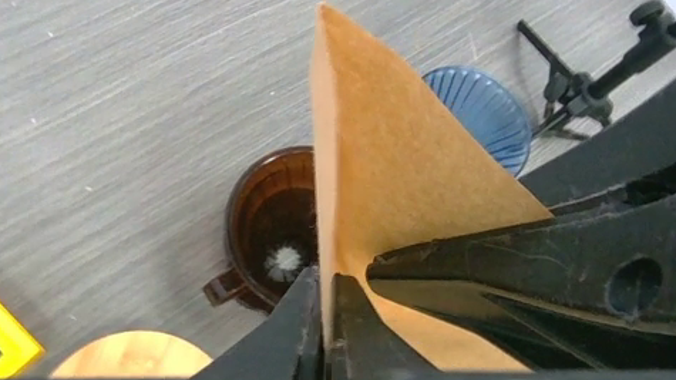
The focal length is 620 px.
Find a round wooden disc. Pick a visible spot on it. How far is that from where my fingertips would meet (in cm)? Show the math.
Where the fingertips would meet: pixel (326, 285), depth ≈ 14.9 cm
Round wooden disc: pixel (134, 353), depth ≈ 37.3 cm
Forward = object depth − fingertip depth = 37.3 − 14.9 = 22.4 cm
Right of the fingertips ≈ -12.0 cm
Down from the fingertips ≈ 6.9 cm
Straight-line distance = √(forward² + right² + down²) = √(22.4² + (-12.0)² + 6.9²) = 26.3 cm
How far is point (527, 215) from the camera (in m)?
0.11
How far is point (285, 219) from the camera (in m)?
0.43
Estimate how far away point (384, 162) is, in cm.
12.2
